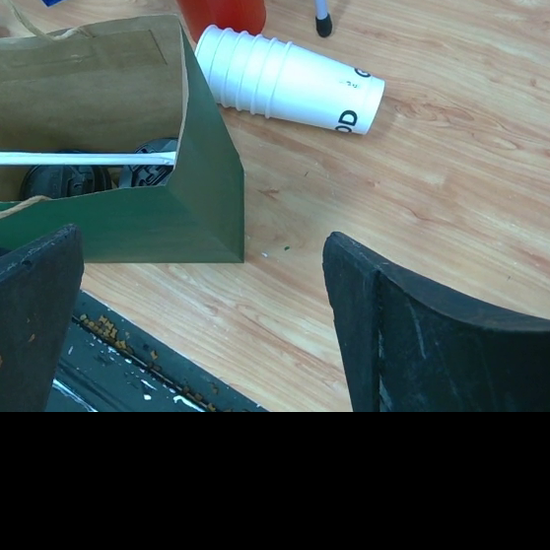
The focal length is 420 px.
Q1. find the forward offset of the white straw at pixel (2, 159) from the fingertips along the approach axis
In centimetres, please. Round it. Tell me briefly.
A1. Approximately 13 cm.

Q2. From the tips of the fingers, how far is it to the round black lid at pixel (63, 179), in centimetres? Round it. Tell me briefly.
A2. 28 cm.

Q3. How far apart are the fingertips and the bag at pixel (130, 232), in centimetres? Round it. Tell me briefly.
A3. Roughly 19 cm.

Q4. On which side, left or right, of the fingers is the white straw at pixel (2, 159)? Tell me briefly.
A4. The answer is left.

